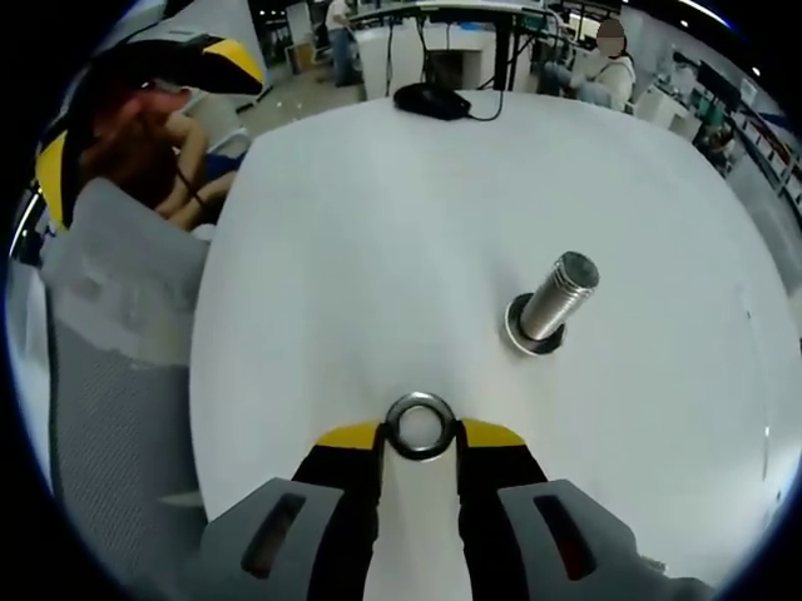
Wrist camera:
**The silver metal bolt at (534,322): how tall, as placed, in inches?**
It stands 2.6 inches high.

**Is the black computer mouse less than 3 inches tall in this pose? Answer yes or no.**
Yes

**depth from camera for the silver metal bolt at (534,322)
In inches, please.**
Somewhere near 4.6 inches.

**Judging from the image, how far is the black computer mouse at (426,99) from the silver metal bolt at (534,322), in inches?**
It's about 11.8 inches.

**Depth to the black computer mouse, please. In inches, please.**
About 10.1 inches.

